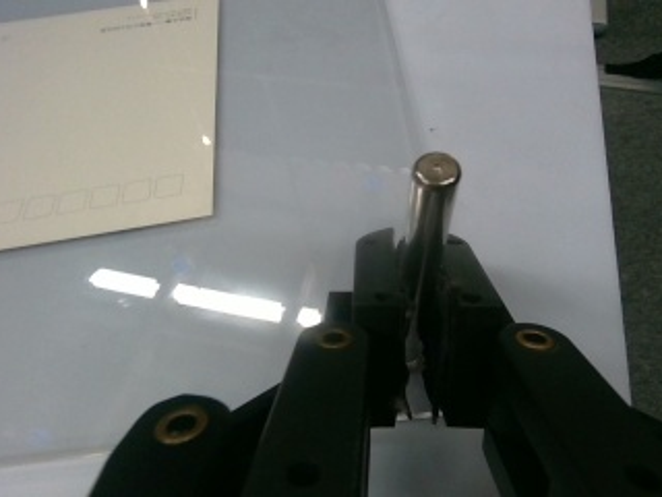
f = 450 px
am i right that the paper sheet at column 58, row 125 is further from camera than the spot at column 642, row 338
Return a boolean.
false
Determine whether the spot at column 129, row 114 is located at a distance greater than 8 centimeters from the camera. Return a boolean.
true
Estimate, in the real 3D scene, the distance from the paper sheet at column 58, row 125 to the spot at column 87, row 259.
6.9 centimeters
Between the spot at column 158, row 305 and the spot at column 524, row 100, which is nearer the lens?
the spot at column 158, row 305
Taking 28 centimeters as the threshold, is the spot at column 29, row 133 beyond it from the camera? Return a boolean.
false
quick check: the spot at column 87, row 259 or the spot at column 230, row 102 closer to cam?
the spot at column 87, row 259
